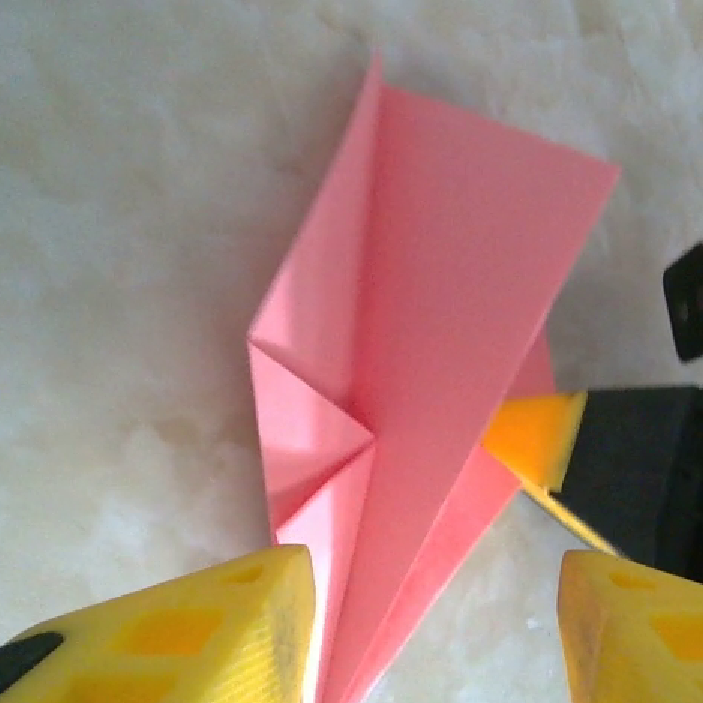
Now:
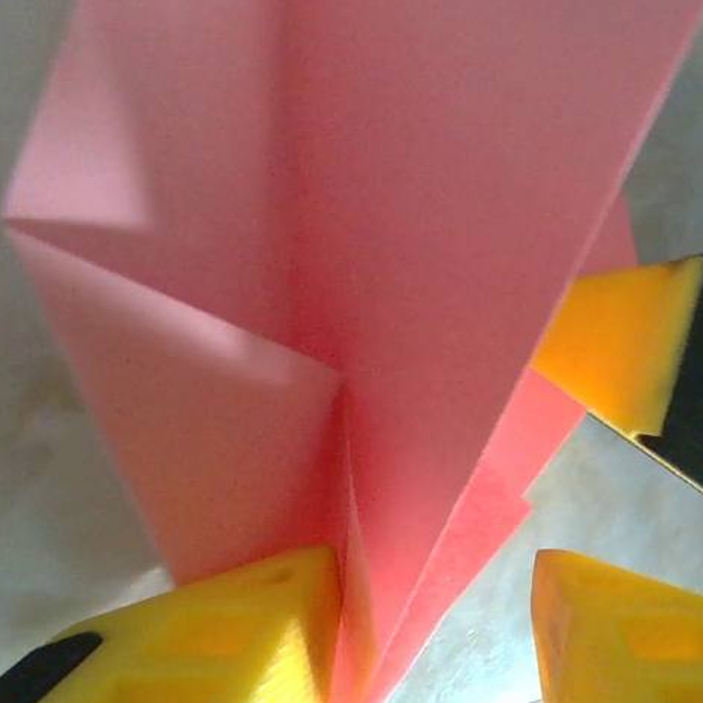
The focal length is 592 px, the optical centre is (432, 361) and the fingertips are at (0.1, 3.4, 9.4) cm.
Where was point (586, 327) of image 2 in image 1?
[521, 429]
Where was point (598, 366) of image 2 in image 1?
[526, 449]
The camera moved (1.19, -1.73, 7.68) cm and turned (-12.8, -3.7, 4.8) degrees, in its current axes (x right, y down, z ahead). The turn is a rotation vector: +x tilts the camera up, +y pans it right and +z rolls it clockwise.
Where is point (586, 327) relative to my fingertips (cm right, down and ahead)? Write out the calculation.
Same point in image 1: (521, 429)
Lens distortion: small
Without the rotation = (521, 429) rotated by (12.8, 3.7, -4.8) degrees = (561, 287)
Parallax in y = 287 − 327 = -40 px
Pixels from centre = 287 − 361 = -74 px
Depth = (focal length × move down − pixels from centre × move ahead) ÷ parallax = (592 × (-1.73) − (-74) × 7.68) ÷ (-40) = (-1024.16 − (-568.32)) ÷ (-40) = -455.84 ÷ (-40) = 11.4 cm
Right of the camera = (x − centre x) × depth ÷ focal length = (586 − 432) × 11.4 ÷ 592 = 3.0 cm
Down from the camera = (y − centre y) × depth ÷ focal length = (327 − 361) × 11.4 ÷ 592 = -0.7 cm
Offset = (right, down, depth) − fingertips = (3.0, -0.7, 11.4) − (0.1, 3.4, 9.4) = (2.9, -4.1, 2.0) cm
Would closing now pinch that exact spot? no
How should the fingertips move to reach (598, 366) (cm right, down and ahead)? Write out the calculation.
Same point in image 1: (526, 449)
Lens distortion: small
Without the rotation = (526, 449) rotated by (12.8, 3.7, -4.8) degrees = (567, 307)
Parallax in y = 307 − 366 = -59 px
Pixels from centre = 307 − 361 = -54 px
Depth = (focal length × move down − pixels from centre × move ahead) ÷ parallax = (592 × (-1.73) − (-54) × 7.68) ÷ (-59) = (-1024.16 − (-414.72)) ÷ (-59) = -609.44 ÷ (-59) = 10.3 cm
Right of the camera = (x − centre x) × depth ÷ focal length = (598 − 432) × 10.3 ÷ 592 = 2.9 cm
Down from the camera = (y − centre y) × depth ÷ focal length = (366 − 361) × 10.3 ÷ 592 = 0.1 cm
Offset = (right, down, depth) − fingertips = (2.9, 0.1, 10.3) − (0.1, 3.4, 9.4) = (2.8, -3.3, 0.9) cm
Would closing now pinch that exact spot? no
